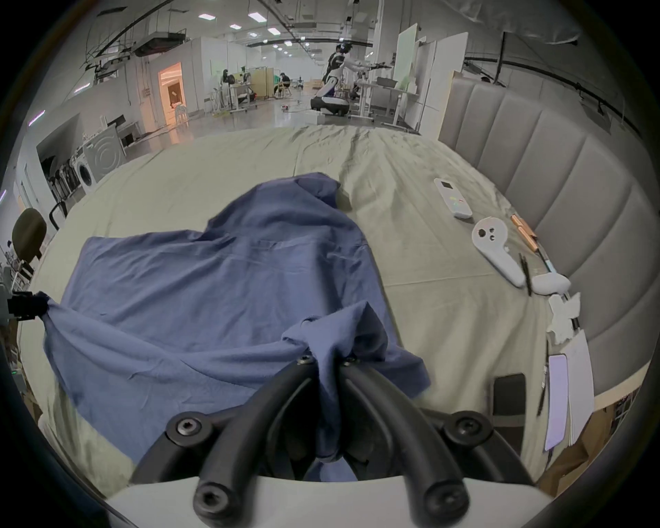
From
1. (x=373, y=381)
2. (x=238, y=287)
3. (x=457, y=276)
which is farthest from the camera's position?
(x=457, y=276)

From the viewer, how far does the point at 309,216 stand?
9.89 inches

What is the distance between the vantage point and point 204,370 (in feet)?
0.457

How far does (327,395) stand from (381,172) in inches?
17.09

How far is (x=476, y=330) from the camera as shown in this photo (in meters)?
0.187

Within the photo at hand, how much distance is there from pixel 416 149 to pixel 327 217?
537mm

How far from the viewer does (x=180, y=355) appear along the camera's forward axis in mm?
146

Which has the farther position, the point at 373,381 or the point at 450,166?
the point at 450,166

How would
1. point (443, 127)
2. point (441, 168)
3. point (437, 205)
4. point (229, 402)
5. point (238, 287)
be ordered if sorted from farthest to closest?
1. point (443, 127)
2. point (441, 168)
3. point (437, 205)
4. point (238, 287)
5. point (229, 402)

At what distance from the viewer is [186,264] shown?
0.212m

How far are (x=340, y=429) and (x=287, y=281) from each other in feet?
0.505

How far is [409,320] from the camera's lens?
196 millimetres

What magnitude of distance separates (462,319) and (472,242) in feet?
0.530

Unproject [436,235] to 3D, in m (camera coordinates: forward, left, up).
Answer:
(0.283, -0.171, 0.047)

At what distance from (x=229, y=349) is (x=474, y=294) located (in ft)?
0.990

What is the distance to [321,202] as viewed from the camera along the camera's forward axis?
261 millimetres

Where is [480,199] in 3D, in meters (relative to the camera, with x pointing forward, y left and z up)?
(0.380, -0.379, 0.163)

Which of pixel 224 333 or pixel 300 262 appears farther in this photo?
pixel 300 262

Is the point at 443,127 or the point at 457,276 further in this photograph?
the point at 443,127

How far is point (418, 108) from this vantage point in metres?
2.295

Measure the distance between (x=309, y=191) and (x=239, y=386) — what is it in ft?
0.833

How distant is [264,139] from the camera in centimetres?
52.8

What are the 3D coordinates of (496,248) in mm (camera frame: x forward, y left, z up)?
(245, -273, 26)
